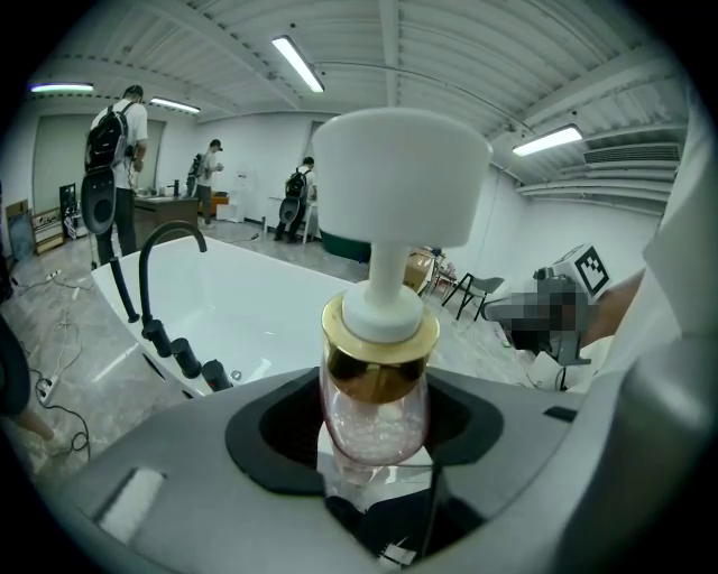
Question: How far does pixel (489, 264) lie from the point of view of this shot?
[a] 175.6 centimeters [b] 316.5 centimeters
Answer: b

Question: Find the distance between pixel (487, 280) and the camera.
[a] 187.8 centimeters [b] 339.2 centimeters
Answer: a

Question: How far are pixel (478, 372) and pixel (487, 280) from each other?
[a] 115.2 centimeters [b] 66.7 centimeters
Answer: a

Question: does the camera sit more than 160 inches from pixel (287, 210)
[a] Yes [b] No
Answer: b

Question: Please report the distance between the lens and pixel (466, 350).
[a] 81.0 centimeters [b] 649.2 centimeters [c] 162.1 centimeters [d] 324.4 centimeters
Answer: c

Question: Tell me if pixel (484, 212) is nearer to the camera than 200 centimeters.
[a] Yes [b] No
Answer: b

